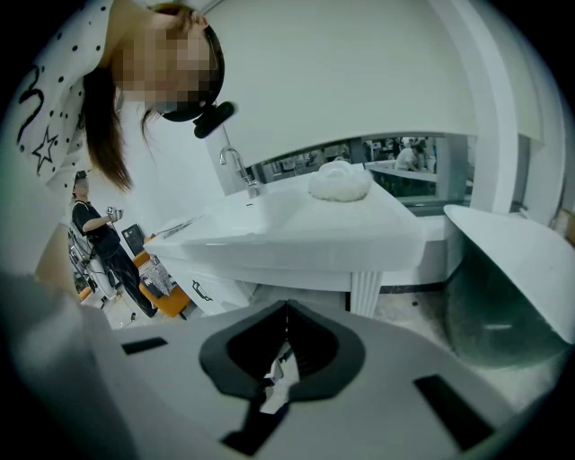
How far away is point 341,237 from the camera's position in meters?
0.136

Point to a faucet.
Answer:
(237, 167)

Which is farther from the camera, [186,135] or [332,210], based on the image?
[186,135]

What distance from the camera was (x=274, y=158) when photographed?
29.75 inches

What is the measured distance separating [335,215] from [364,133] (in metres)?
0.611

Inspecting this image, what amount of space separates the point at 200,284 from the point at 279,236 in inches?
19.97

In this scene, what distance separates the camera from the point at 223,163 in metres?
0.465

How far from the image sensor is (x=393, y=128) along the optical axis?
18.00 inches

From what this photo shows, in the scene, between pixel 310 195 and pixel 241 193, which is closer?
pixel 310 195

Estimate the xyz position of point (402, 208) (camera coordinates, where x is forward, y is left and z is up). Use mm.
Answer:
(153, -159, 32)

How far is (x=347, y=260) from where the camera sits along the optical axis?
0.143 meters

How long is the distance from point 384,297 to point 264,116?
1339mm

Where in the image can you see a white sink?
(296, 225)

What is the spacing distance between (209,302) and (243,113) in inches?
42.49

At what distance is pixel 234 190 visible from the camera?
2.815 feet

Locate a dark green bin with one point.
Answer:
[503, 305]

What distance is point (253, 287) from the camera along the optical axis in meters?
0.412

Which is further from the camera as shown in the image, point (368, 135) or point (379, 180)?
point (379, 180)

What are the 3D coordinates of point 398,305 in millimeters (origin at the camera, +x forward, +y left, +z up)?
(657, -710, -469)

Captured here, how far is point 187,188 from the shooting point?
874 millimetres
